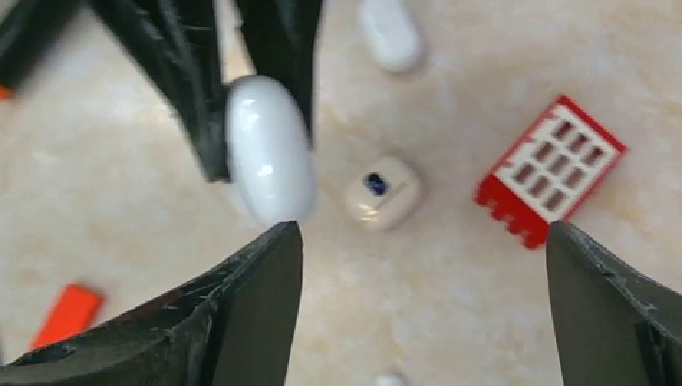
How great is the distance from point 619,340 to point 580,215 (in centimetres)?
39.0

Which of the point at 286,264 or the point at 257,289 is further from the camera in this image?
the point at 286,264

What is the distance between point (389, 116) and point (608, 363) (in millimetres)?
397

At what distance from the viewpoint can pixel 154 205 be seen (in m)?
0.49

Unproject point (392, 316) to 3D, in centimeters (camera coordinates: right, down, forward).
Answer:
(3.9, 8.8, 45.4)

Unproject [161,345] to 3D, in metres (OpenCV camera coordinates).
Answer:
(-0.022, 0.019, 0.083)

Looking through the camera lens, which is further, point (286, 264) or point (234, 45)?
point (234, 45)

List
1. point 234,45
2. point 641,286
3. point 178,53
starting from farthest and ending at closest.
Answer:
1. point 234,45
2. point 178,53
3. point 641,286

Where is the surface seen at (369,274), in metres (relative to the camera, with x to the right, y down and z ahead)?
(0.022, 0.059, 0.461)

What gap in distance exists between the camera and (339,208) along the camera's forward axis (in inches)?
18.59

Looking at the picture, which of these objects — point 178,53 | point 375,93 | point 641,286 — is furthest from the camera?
point 375,93

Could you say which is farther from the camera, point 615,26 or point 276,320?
point 615,26

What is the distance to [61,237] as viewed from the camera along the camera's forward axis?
49.1 cm

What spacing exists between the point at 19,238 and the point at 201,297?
0.45 meters

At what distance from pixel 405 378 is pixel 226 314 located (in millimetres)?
371

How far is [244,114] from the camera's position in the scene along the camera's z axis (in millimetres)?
196

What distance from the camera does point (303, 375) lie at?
454mm

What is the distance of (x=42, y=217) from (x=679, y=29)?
51.7cm

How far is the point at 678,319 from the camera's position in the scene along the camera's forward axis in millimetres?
85

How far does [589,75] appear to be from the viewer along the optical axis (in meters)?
0.47

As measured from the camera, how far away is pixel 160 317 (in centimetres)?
9.5

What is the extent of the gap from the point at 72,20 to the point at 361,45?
9.07 inches

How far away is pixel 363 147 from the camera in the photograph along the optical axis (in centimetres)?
47.9
